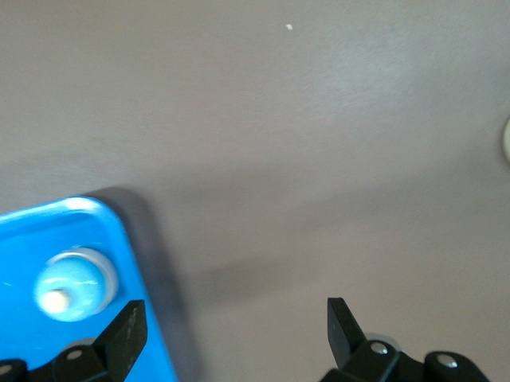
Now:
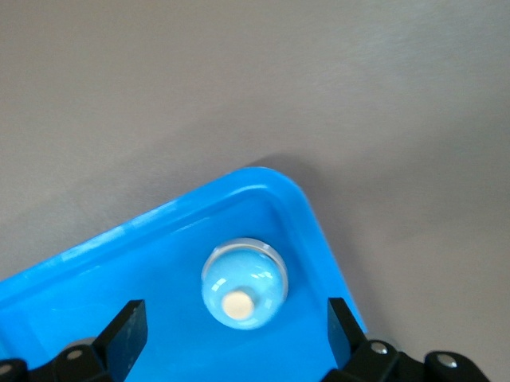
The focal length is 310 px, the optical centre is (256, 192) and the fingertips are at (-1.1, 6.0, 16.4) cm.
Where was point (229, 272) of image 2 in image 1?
[56, 274]
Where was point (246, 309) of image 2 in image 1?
[61, 306]
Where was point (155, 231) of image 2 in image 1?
out of view
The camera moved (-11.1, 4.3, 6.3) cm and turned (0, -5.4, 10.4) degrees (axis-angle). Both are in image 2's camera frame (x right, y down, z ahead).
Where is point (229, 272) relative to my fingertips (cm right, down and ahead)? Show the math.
In image 1: (56, 274)
Lens distortion: small
With the camera's turn undone = (56, 274) rotated by (0, 5.4, -10.4) degrees = (112, 300)
Shift in x = 112 - 229 = -117 px
Pixels from centre = 112 - 256 = -144 px
Depth = (focal length · move right - pixels from centre · move ahead) / shift = (310 · (-11.1) - (-144) · 6.3) / (-117) = (-3441 - (-907.2)) / (-117) = -2533.8 / (-117) = 21.7 cm
Right of the camera = (x - centre x) · depth / focal length = (229 - 256) · 21.7 / 310 = -1.9 cm
Down from the camera = (y - centre y) · depth / focal length = (272 - 192) · 21.7 / 310 = 5.6 cm
From the fingertips = (right, down, depth) - fingertips = (-1.9, 5.6, 21.7) - (-1.1, 6.0, 16.4) = (-0.8, -0.4, 5.3) cm
Between the fingers? no
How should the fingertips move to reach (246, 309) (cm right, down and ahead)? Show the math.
In image 1: (61, 306)
Lens distortion: small
With the camera's turn undone = (61, 306) rotated by (0, 5.4, -10.4) degrees = (122, 330)
Shift in x = 122 - 246 = -124 px
Pixels from centre = 122 - 256 = -134 px
Depth = (focal length · move right - pixels from centre · move ahead) / shift = (310 · (-11.1) - (-134) · 6.3) / (-124) = (-3441 - (-844.2)) / (-124) = -2596.8 / (-124) = 20.9 cm
Right of the camera = (x - centre x) · depth / focal length = (246 - 256) · 20.9 / 310 = -0.7 cm
Down from the camera = (y - centre y) · depth / focal length = (309 - 192) · 20.9 / 310 = 7.9 cm
From the fingertips = (right, down, depth) - fingertips = (-0.7, 7.9, 20.9) - (-1.1, 6.0, 16.4) = (0.4, 1.9, 4.5) cm
Between the fingers? no
